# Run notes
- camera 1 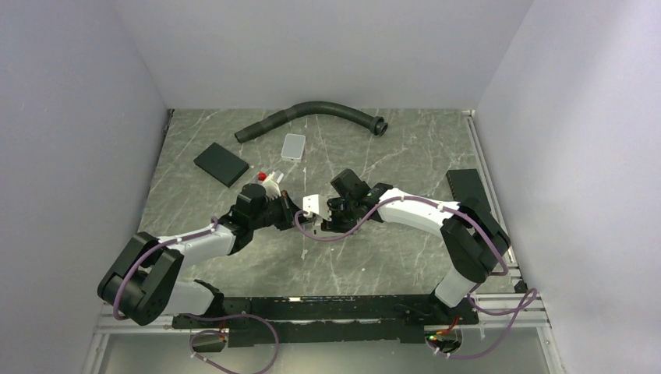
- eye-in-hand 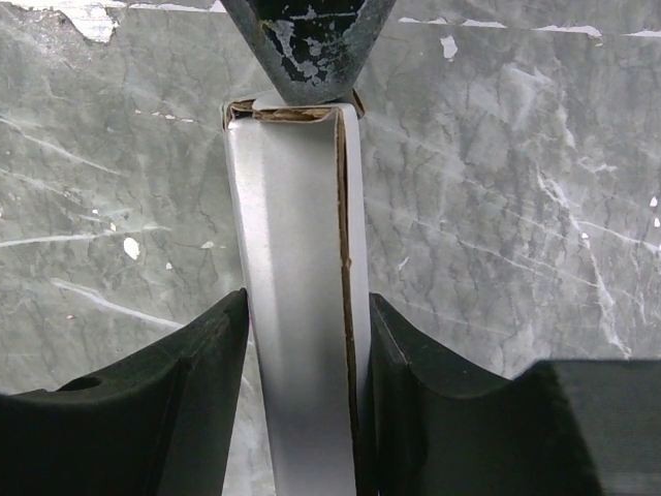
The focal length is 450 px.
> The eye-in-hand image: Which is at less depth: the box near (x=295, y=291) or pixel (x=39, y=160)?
box near (x=295, y=291)
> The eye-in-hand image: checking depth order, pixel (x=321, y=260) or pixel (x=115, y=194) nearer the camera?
pixel (x=321, y=260)
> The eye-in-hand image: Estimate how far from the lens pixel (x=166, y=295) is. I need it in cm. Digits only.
17.8
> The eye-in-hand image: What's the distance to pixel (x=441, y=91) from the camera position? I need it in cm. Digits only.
17.3
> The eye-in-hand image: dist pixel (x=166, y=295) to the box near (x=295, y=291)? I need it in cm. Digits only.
8.4
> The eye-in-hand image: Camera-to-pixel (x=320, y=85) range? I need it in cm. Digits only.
8.1
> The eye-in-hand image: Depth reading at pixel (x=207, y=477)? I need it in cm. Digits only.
9.7
